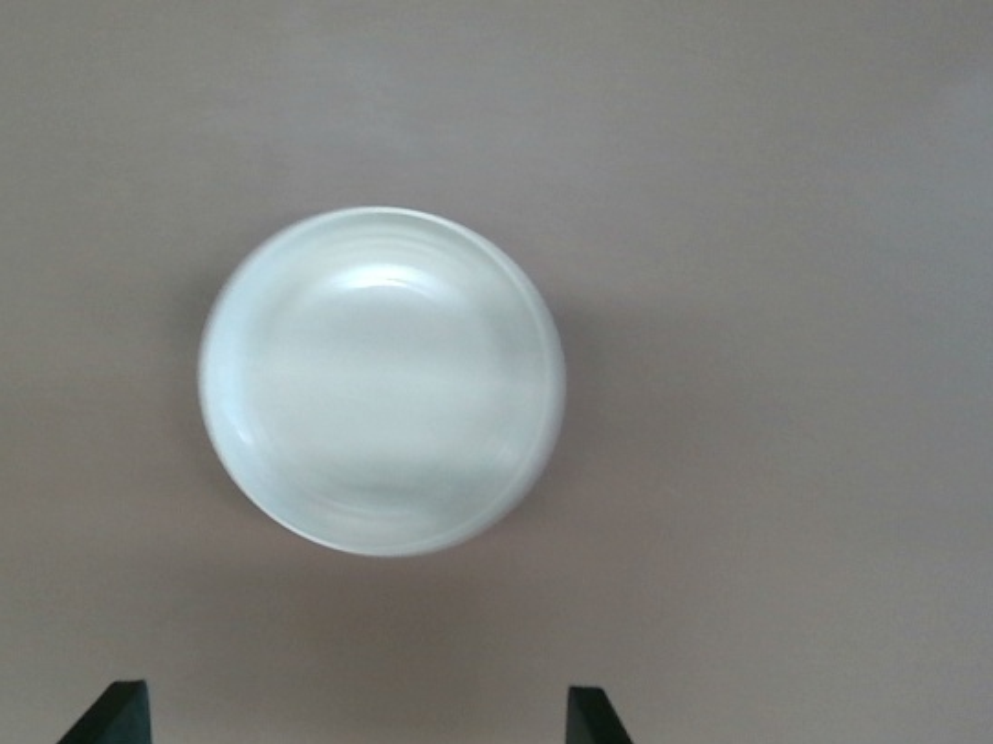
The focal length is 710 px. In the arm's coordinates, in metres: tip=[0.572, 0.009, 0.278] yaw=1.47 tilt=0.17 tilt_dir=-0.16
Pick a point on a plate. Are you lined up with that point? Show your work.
Plate: at (383, 374)
Going straight down, the gripper lands at: (392, 417)
Gap right in the picture ≈ -0.005 m
Gap up in the picture ≈ 0.026 m
Picture right, in the arm's axes = (cos(yaw), sin(yaw)) = (cos(1.47), sin(1.47)) = (0.101, 0.995)
Picture up, in the arm's axes = (-sin(yaw), cos(yaw)) = (-0.995, 0.101)
Move = gap right * picture right + gap up * picture up = -0.005 * (0.101, 0.995) + 0.026 * (-0.995, 0.101) = (-0.026, -0.002) m
Target = tip + move = (0.572, 0.009) + (-0.026, -0.002) = (0.546, 0.007) m
Length of the move = sqrt((-0.026)^2 + (-0.002)^2) = 0.026 m
Lined up (within 0.02 m)? 0.026 >= 0.02, so no
